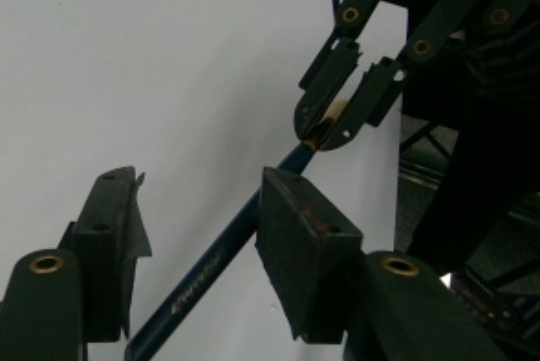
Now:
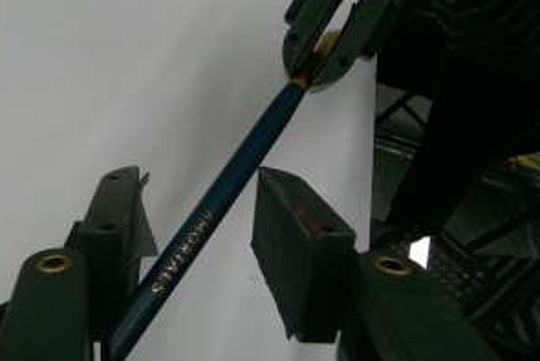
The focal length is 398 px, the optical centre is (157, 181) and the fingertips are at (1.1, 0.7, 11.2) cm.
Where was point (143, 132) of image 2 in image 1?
[167, 156]
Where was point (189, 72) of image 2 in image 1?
[216, 100]
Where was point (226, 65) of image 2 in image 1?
[253, 94]
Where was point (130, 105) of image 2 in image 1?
[156, 129]
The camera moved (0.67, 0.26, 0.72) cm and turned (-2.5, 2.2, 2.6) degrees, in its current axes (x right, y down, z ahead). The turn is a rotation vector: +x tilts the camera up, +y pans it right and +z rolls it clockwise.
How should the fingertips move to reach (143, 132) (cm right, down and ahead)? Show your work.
Same point in image 1: (167, 156)
Lens distortion: small
Corrected for the turn = (167, 156) rotated by (2.5, -2.2, -2.6) degrees = (150, 138)
Parallax in x = 150 − 143 = 7 px, too small to triangulate
Depth ≈ 24.5 cm
Right of the camera = (x − centre x) × depth / focal length = (143 − 157) × 24.5 / 398 = -0.9 cm
Down from the camera = (y − centre y) × depth / focal length = (132 − 181) × 24.5 / 398 = -3.0 cm
Offset = (right, down, depth) − fingertips = (-0.9, -3.0, 24.5) − (1.1, 0.7, 11.2) = (-2.0, -3.7, 13.3) cm
Between the fingers? no
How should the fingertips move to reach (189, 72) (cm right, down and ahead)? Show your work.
Same point in image 1: (216, 100)
Lens distortion: small
Corrected for the turn = (216, 100) rotated by (2.5, -2.2, -2.6) degrees = (197, 80)
Parallax in x = 197 − 189 = 8 px, too small to triangulate
Depth ≈ 28.8 cm
Right of the camera = (x − centre x) × depth / focal length = (189 − 157) × 28.8 / 398 = 2.3 cm
Down from the camera = (y − centre y) × depth / focal length = (72 − 181) × 28.8 / 398 = -7.9 cm
Offset = (right, down, depth) − fingertips = (2.3, -7.9, 28.8) − (1.1, 0.7, 11.2) = (1.2, -8.6, 17.6) cm
Between the fingers? no
